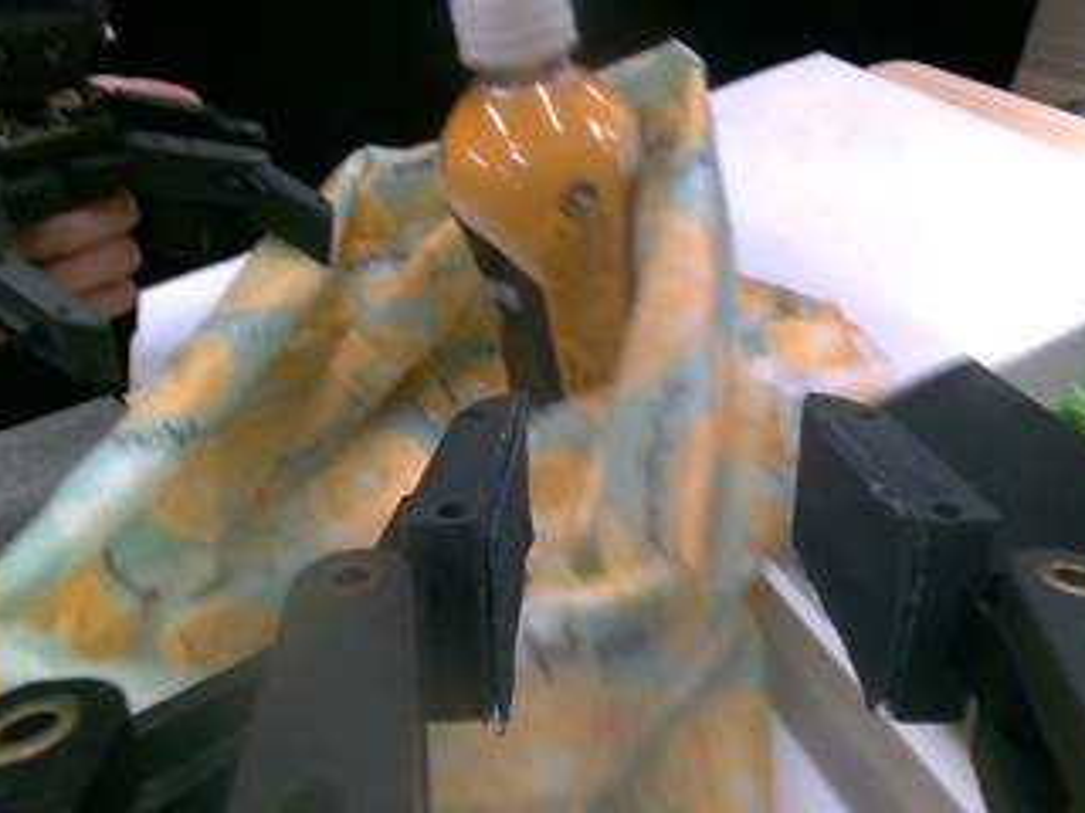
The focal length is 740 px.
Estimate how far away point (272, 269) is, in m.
0.266
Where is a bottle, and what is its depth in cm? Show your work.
Pixel: (537, 167)
Endpoints: (449, 201), (632, 201)
Size in pixels = 632 − 449 = 183 px
True size ≈ 5.2 cm
Distance from the camera = focal length × true size / size in pixels = 740 × 5.2 / 183 = 21.0 cm
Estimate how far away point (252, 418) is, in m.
0.269
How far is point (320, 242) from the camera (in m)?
0.268
